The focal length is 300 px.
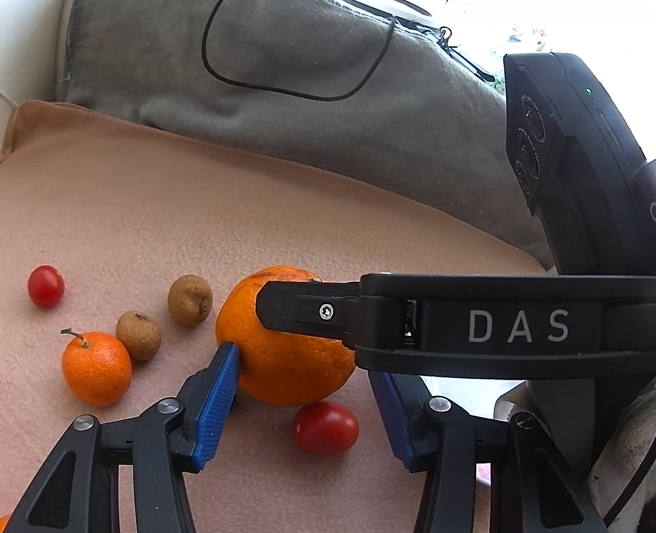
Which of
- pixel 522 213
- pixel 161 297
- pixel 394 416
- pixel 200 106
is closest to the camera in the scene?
pixel 394 416

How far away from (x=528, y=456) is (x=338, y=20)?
1.021 ft

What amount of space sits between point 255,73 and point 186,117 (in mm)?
85

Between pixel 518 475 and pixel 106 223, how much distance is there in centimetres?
25.7

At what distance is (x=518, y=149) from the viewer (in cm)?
11.3

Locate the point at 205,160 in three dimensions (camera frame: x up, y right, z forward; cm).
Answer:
(10.6, -12.0, 26.8)

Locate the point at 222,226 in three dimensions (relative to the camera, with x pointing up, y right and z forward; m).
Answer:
(0.031, -0.082, 0.223)

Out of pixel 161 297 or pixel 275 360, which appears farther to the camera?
pixel 161 297

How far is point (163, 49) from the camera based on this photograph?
0.673 ft

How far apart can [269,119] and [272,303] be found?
225 mm

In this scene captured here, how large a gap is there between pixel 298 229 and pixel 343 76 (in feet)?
0.503

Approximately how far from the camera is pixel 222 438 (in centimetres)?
12.4

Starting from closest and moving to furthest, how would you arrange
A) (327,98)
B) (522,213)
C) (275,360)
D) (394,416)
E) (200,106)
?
(394,416), (275,360), (327,98), (200,106), (522,213)

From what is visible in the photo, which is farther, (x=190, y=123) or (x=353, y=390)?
(x=190, y=123)

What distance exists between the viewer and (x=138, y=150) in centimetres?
23.9

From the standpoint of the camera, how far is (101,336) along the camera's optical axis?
0.360 feet

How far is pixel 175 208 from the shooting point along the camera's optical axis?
21.4 centimetres

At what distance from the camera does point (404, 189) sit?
33.8 cm

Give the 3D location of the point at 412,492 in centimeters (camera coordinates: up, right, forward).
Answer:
(-13.3, 5.4, 13.7)

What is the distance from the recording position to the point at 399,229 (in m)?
0.323

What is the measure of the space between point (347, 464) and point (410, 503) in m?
0.049

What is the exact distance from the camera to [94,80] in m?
0.204

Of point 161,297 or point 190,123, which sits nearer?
point 161,297
